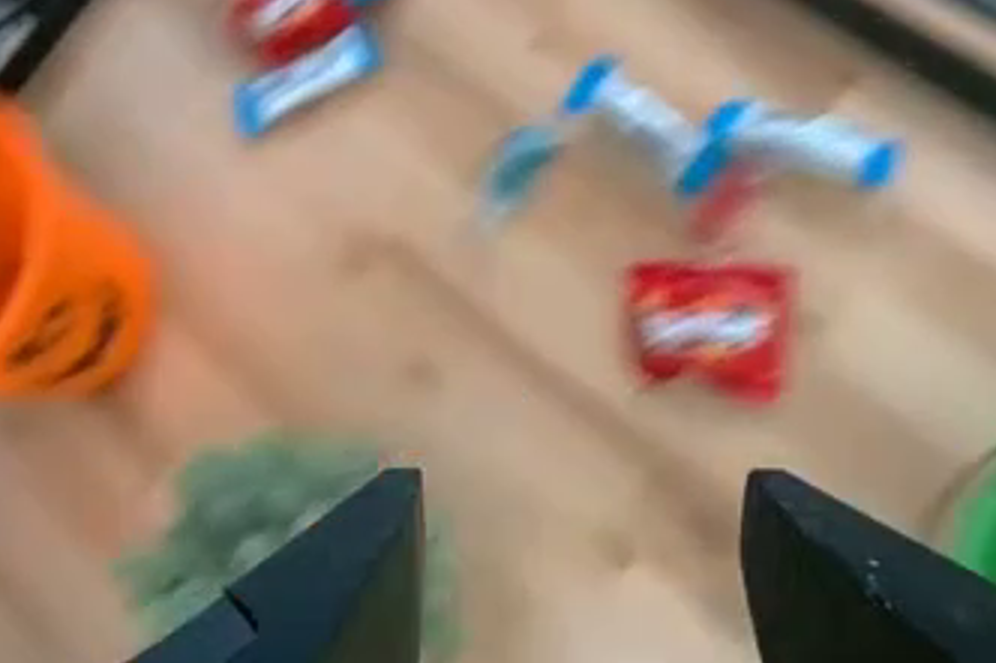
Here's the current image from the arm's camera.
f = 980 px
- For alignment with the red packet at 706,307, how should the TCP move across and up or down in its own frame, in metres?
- Right 0.082 m, down 0.089 m.
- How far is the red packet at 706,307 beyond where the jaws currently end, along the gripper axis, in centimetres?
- 36.3 cm.
